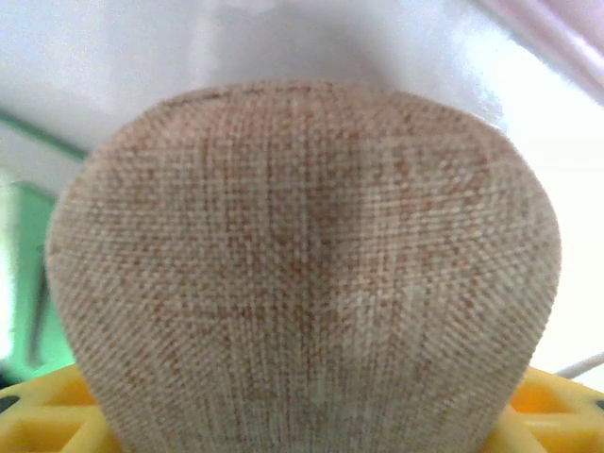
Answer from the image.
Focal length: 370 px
lens-to-surface at (320, 56) distance = 7cm
lens-to-surface at (128, 46) distance = 7cm
lens-to-surface at (566, 215) distance = 8cm
lens-to-surface at (54, 145) distance = 8cm
lens-to-surface at (577, 295) distance = 9cm
